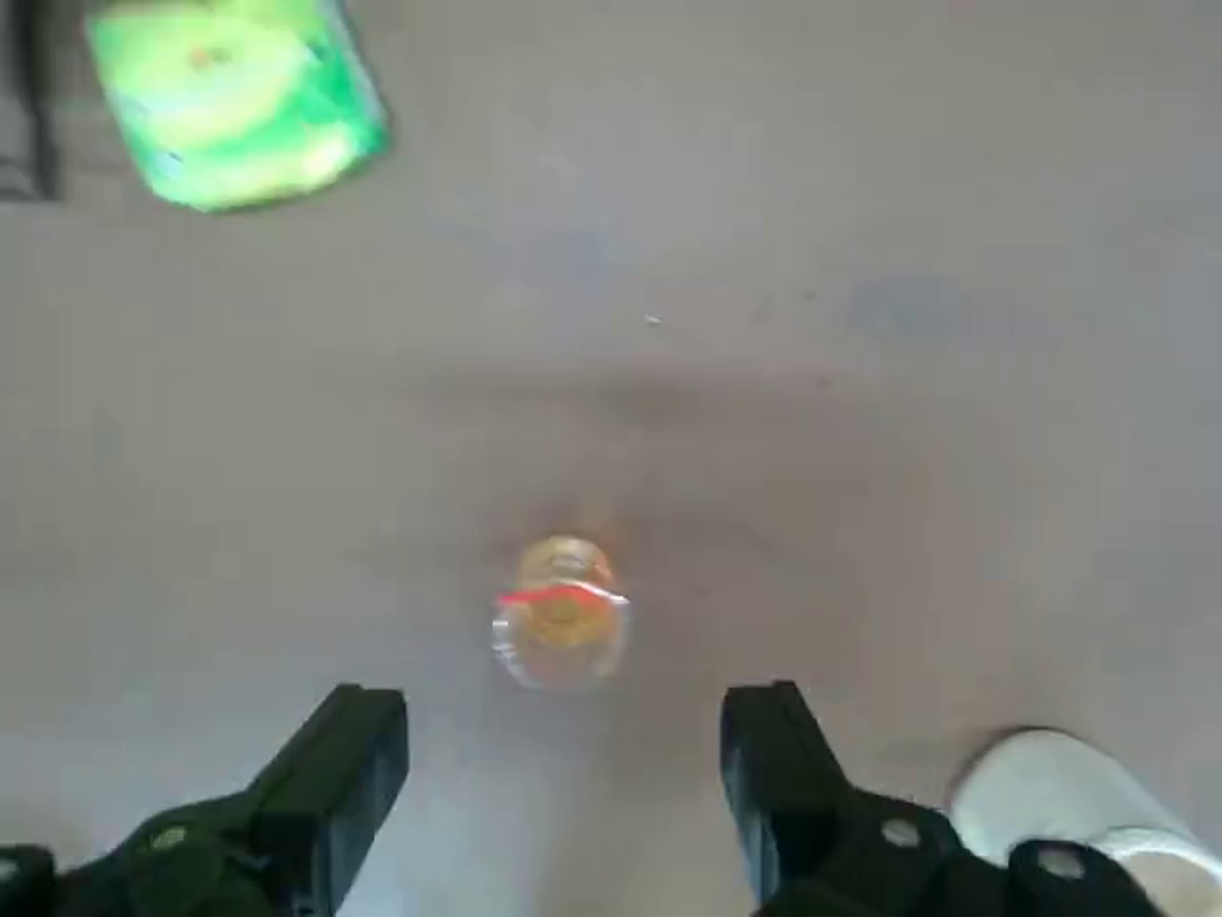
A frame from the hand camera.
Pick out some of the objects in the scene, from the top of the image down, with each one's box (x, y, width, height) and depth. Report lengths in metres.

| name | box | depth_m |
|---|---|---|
| green snack bag | [86, 0, 302, 210] | 0.411 |
| small clear plastic bottle | [493, 535, 137, 157] | 0.522 |
| white cup | [949, 730, 273, 187] | 0.526 |

